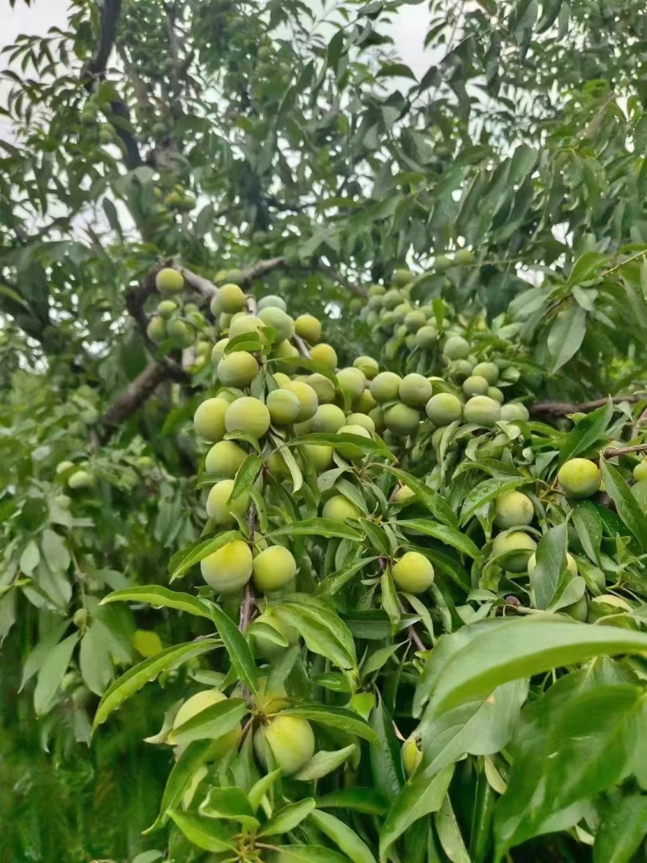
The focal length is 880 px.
- How wide should I open the fingers to get around the blemished fruit at (285, 743)?
- That'd be about 3.8 centimeters.
- The green leaf at (147, 674) is how far from the camera?
- About 56.7 centimeters from the camera.
- Measure the green leaf at (147, 674) for me, longest side.
- Maybe 9.8 centimeters.
- At what distance from the camera does the blemished fruit at (285, 743) appear?
- About 55.2 centimeters from the camera.
